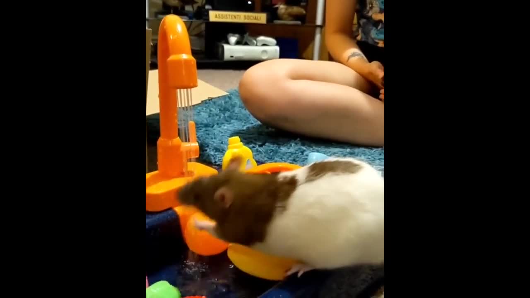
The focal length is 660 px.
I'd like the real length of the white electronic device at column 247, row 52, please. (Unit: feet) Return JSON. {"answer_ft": 1.0}
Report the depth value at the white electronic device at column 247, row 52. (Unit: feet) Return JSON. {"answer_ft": 10.5}
